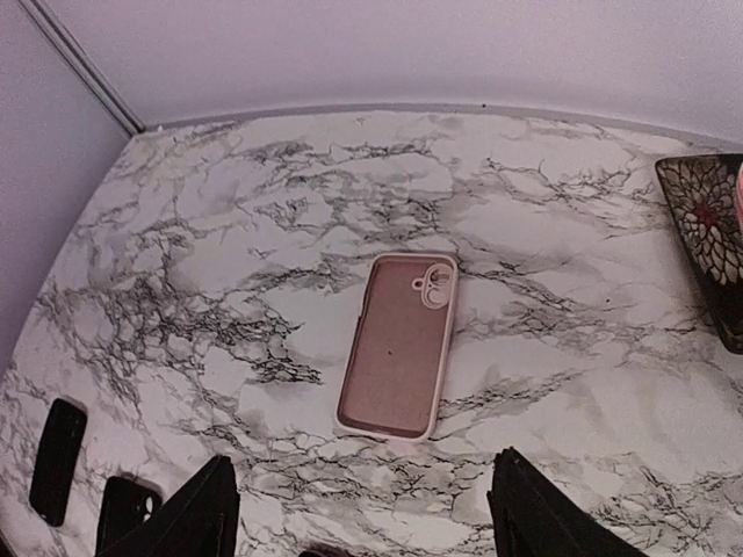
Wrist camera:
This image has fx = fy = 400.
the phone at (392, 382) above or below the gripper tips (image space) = above
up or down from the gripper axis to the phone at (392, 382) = down
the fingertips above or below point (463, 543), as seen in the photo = above
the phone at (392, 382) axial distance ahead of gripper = 17 cm
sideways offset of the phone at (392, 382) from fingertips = right: 2 cm
